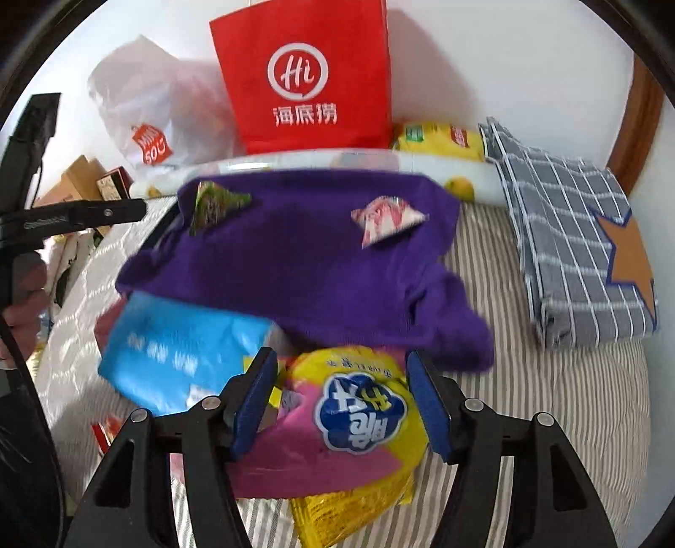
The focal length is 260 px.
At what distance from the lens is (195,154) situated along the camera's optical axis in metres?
0.337

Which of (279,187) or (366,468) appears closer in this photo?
(366,468)

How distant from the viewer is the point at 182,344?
144 millimetres

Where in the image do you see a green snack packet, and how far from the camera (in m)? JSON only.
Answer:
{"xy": [215, 205], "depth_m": 0.278}

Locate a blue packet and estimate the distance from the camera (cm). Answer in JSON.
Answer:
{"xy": [182, 354], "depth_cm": 13.9}

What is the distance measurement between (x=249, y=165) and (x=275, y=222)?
0.107m

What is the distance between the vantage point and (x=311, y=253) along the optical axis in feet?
0.842

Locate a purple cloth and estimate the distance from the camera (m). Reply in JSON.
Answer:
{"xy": [304, 261], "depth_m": 0.251}

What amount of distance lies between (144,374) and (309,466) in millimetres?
134

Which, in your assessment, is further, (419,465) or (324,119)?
(324,119)

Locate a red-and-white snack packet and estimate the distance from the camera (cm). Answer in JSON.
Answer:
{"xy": [386, 219], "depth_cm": 24.0}

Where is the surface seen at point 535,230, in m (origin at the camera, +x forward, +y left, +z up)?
(0.192, -0.182, 0.053)

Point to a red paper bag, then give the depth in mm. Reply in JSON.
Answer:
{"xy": [304, 80], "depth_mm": 250}

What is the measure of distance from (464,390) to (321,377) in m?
0.132

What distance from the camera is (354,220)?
0.278 meters

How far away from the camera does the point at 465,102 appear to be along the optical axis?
308 millimetres

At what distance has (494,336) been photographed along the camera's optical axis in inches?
7.61

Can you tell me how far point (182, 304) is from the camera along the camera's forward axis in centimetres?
16.7

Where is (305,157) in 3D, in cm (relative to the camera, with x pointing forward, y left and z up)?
(30.0, 4.8, 16.4)

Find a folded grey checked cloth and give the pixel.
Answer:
(578, 236)

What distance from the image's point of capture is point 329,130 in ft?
1.005

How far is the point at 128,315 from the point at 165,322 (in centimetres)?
5.2
